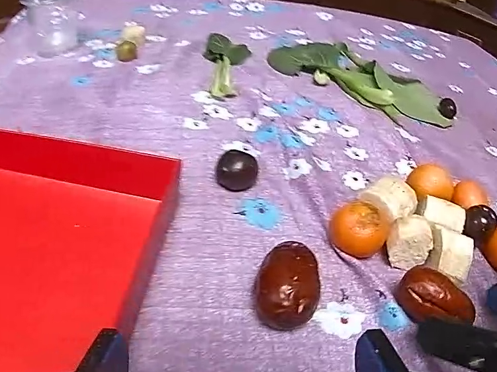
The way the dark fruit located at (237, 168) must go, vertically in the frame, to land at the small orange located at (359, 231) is down.
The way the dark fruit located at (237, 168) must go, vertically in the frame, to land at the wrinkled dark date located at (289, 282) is down.
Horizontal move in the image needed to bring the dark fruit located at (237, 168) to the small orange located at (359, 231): right.
